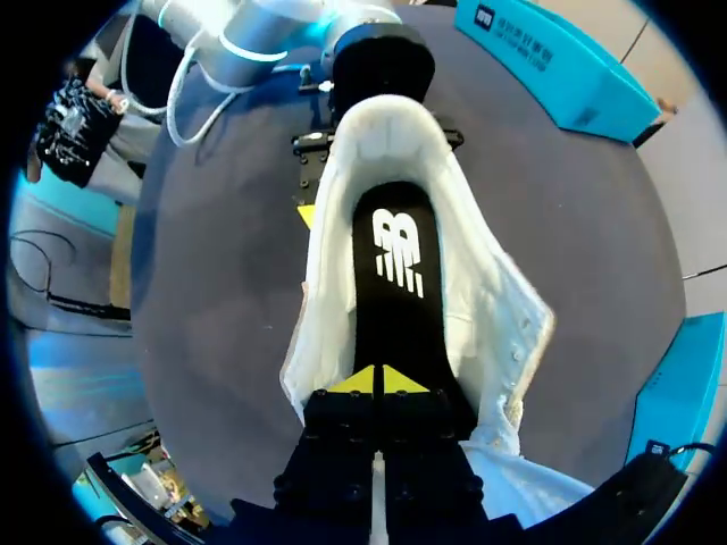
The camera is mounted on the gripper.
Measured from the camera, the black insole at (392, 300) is 15.0 cm away.
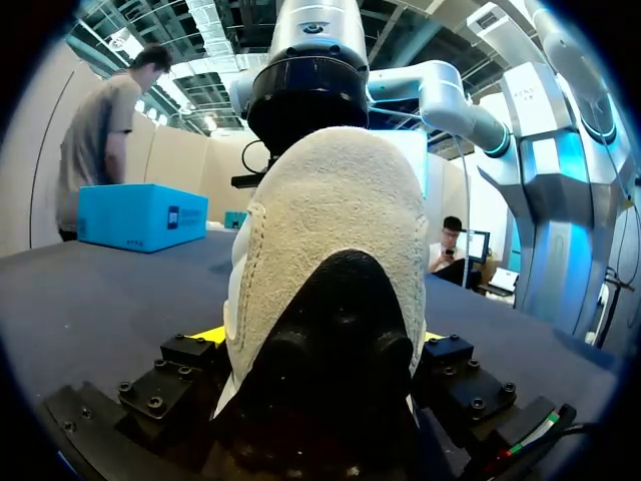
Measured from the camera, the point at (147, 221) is 32.0 cm away.
